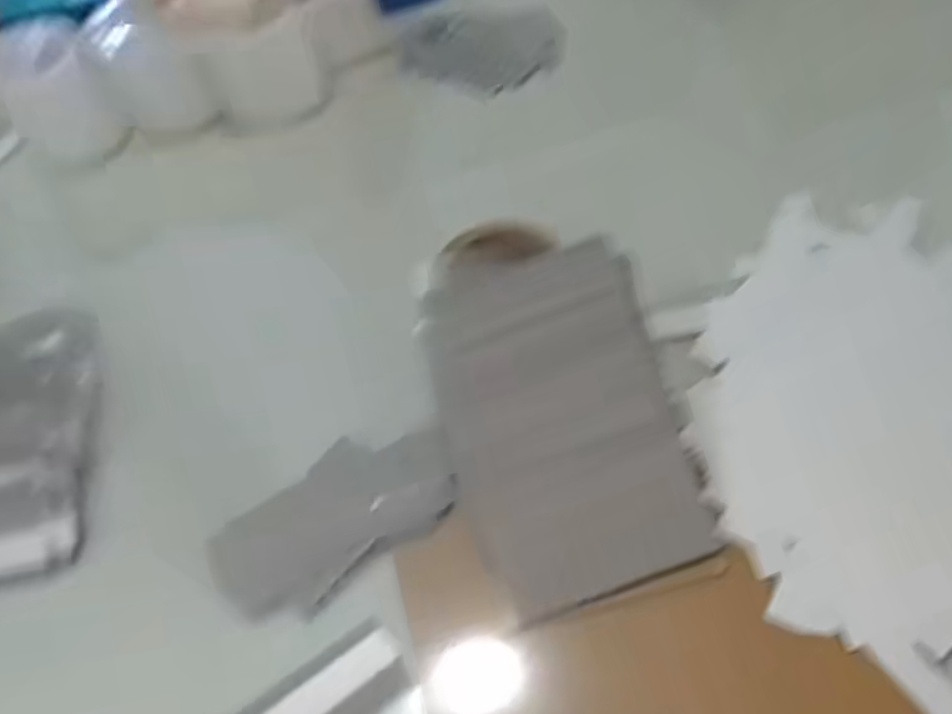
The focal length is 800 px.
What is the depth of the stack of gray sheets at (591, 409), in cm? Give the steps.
Endpoints: (492, 262), (604, 597)
Real span ≈ 20.6 cm
Apparent span = sqrt((604 - 492)^2 + (597 - 262)^2) = 353 px
Distance from the camera = focal length * real span / apparent span = 800 * 20.6 / 353 = 46.7 cm
